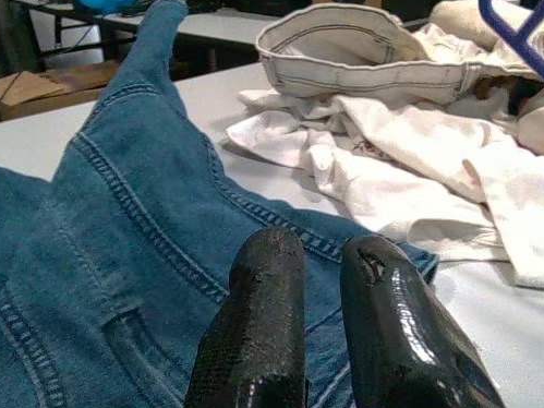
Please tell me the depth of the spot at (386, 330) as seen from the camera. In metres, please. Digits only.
0.063
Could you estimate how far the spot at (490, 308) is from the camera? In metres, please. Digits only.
0.262
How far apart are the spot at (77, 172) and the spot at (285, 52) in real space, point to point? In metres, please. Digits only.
0.315
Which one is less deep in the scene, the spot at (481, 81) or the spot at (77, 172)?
spot at (77, 172)
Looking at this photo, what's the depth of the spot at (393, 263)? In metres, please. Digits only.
0.075
